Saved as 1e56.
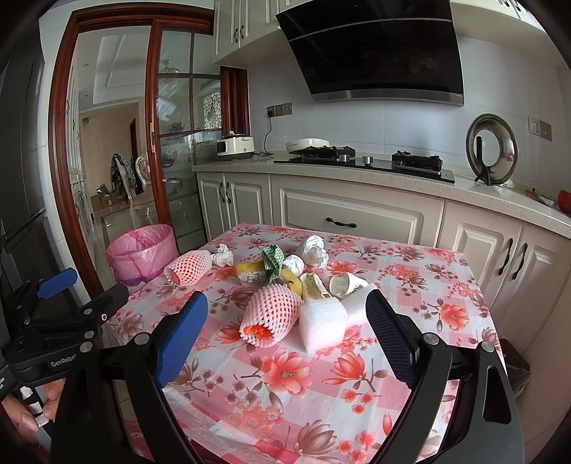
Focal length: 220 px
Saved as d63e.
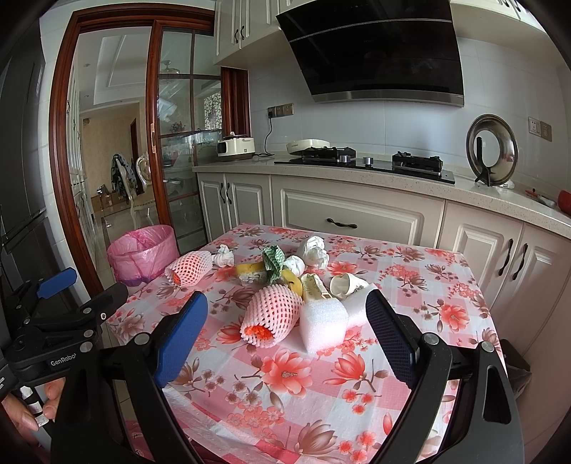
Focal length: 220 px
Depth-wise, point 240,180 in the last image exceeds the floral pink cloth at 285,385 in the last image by 36 inches.
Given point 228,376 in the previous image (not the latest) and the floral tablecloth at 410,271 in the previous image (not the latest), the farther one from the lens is the floral tablecloth at 410,271 in the previous image (not the latest).
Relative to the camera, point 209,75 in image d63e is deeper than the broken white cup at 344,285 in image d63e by 40 inches.
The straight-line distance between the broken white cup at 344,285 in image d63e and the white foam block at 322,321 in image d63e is 5 inches.
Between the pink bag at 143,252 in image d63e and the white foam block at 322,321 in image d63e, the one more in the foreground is the white foam block.
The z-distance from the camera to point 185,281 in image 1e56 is 18 inches.
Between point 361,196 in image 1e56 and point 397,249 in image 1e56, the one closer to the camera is point 397,249 in image 1e56.
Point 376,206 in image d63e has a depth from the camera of 28 inches.
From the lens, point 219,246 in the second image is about 27 inches away.
